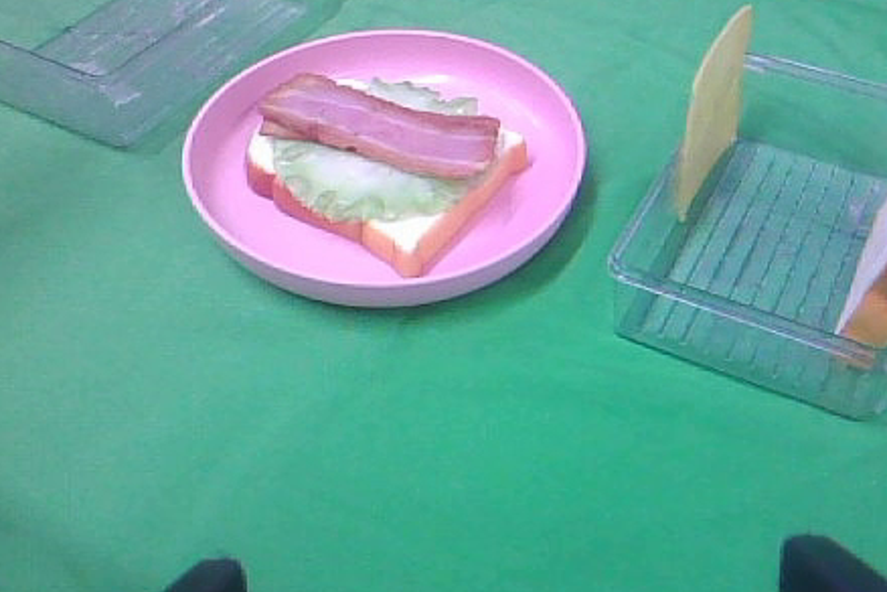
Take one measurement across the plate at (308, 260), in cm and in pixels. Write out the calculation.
Physical span ≈ 20.1 cm
Edges: (183, 168), (582, 168)
Span in the image = 582 - 183 = 399 px
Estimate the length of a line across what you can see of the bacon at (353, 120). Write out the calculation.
Physical span ≈ 12.8 cm
Edges: (263, 99), (495, 155)
Span in the image = sqrt((495 - 263)^2 + (155 - 99)^2) = 239 px
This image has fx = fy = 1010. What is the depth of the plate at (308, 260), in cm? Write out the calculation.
Distance from the camera = focal length * physical span / span in the image = 1010 * 20.1 / 399 = 50.9 cm
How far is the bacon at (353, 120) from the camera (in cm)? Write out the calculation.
Distance from the camera = focal length * physical span / span in the image = 1010 * 12.8 / 239 = 54.1 cm
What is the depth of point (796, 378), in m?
0.442
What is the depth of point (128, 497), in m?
0.412
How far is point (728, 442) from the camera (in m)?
0.432
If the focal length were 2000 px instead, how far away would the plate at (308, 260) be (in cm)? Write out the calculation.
Distance from the camera = focal length * physical span / span in the image = 2000 * 20.1 / 399 = 100.8 cm
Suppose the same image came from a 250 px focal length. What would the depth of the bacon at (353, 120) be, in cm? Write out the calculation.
Distance from the camera = focal length * physical span / span in the image = 250 * 12.8 / 239 = 13.4 cm
